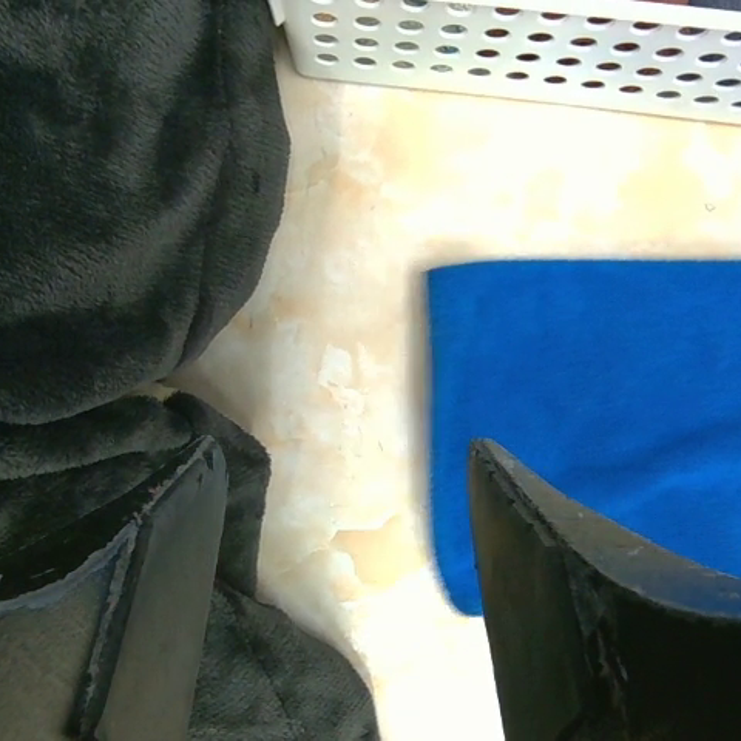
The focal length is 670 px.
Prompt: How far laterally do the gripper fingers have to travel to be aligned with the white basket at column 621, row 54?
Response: 0.096 m right.

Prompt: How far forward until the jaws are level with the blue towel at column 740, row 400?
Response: ~0.086 m.

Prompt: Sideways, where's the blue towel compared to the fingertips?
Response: 0.163 m right.

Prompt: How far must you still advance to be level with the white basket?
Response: ~0.151 m.

